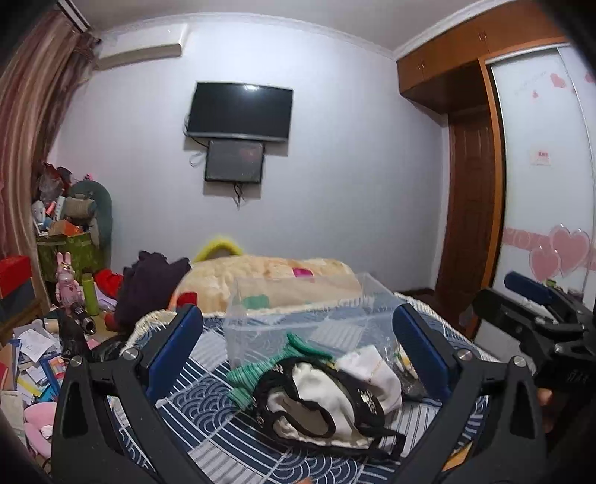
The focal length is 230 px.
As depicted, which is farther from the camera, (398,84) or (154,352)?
(398,84)

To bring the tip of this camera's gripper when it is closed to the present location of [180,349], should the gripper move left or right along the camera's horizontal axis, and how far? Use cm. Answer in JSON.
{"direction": "left", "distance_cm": 5.1}

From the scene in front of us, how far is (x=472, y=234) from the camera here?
5.647 ft

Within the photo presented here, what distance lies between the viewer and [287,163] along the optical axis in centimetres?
161.1

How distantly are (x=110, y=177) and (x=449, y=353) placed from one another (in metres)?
1.953

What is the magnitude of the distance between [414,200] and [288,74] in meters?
1.599

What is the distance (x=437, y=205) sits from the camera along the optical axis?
2101 millimetres

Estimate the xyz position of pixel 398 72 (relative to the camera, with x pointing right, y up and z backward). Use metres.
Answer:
(1.018, 1.725, -1.715)

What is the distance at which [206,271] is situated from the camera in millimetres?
798

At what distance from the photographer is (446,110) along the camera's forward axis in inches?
70.75

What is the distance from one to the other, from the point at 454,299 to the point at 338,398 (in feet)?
7.752

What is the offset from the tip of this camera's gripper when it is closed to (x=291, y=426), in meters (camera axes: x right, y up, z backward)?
(-0.007, -0.135, -0.029)

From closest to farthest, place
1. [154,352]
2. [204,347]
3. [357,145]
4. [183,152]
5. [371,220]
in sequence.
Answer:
[154,352] → [204,347] → [183,152] → [357,145] → [371,220]

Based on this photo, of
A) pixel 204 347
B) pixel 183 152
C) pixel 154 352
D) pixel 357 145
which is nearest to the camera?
pixel 154 352

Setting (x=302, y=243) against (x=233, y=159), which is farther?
(x=302, y=243)

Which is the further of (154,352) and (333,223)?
(333,223)

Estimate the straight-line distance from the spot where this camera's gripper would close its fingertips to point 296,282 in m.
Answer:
0.294

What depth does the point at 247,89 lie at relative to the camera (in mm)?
1359

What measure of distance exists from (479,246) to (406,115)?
142.8 centimetres

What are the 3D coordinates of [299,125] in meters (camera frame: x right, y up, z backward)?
(0.005, 0.872, -1.580)

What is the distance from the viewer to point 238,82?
138.5 centimetres

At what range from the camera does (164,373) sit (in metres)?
0.067

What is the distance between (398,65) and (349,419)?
2.678m

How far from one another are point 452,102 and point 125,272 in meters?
2.838

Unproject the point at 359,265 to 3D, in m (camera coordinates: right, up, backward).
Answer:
(0.531, -0.214, -1.943)

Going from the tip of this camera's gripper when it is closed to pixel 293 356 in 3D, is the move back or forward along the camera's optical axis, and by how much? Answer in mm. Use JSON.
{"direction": "forward", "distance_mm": 77}

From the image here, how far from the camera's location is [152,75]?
3.836 feet
